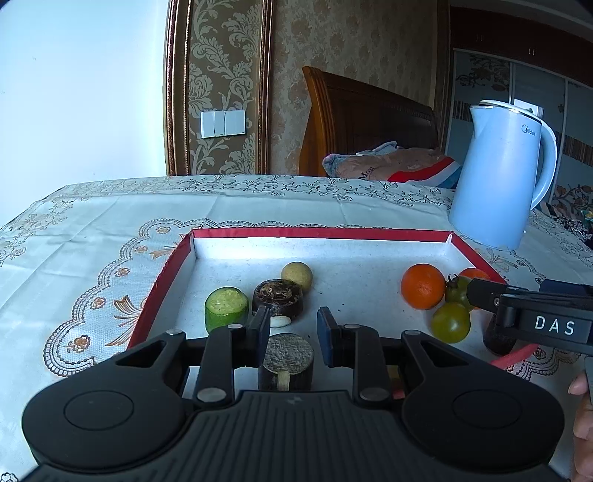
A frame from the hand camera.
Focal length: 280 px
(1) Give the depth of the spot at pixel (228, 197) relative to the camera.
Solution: about 17.7 in
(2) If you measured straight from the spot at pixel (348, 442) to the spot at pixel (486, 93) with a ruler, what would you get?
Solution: about 153.3 in
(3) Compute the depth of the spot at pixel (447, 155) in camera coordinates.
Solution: about 123.5 in
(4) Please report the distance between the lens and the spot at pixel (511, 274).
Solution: about 11.5 in
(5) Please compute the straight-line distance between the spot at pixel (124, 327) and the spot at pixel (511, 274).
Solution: about 17.7 in
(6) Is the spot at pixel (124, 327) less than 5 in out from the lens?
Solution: no
